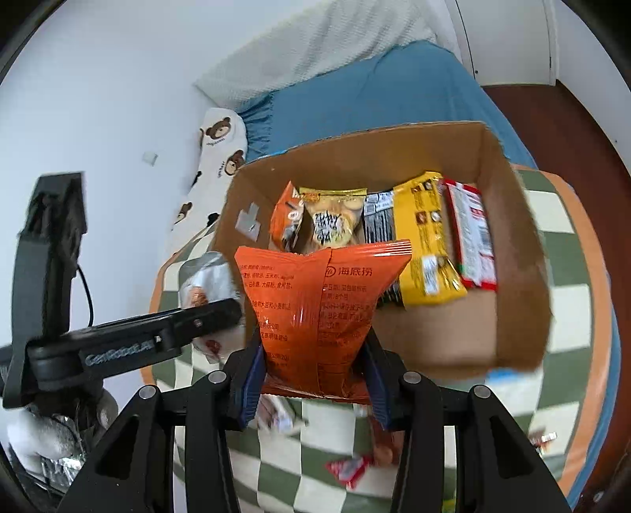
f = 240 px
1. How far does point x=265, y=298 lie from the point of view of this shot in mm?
96 millimeters
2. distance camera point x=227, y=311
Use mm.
164 millimeters
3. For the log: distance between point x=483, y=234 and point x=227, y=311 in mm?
276 millimeters
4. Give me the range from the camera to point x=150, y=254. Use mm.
948 millimeters
